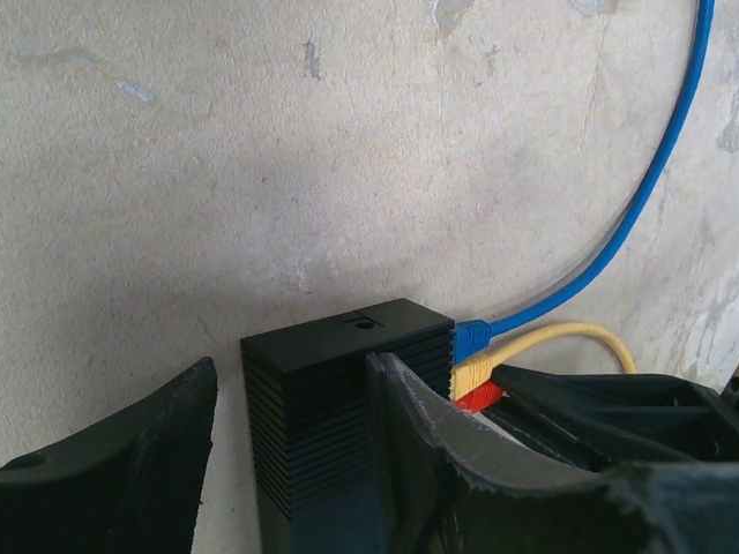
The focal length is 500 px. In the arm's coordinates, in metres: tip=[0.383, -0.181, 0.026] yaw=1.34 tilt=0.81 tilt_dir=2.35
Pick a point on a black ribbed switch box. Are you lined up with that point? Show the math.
Black ribbed switch box: at (301, 358)
Where the gripper would land if lowered vertically: (298, 362)
Error right in the image ≈ 0.000 m
Error up in the image ≈ 0.002 m
Image right, in the arm's axes = (cos(yaw), sin(yaw)) = (cos(1.34), sin(1.34)) = (0.229, 0.973)
Image up, in the arm's axes = (-sin(yaw), cos(yaw)) = (-0.973, 0.229)
Move = error right · image right + error up · image up = 0.000 · (0.229, 0.973) + 0.002 · (-0.973, 0.229) = (-0.002, 0.000) m
Goal = tip + move = (0.383, -0.181) + (-0.002, 0.000) = (0.381, -0.181) m
Length of the move = √((-0.002)² + 0.000²) = 0.002 m
Lined up (within 0.02 m)? 0.002 < 0.02, so yes
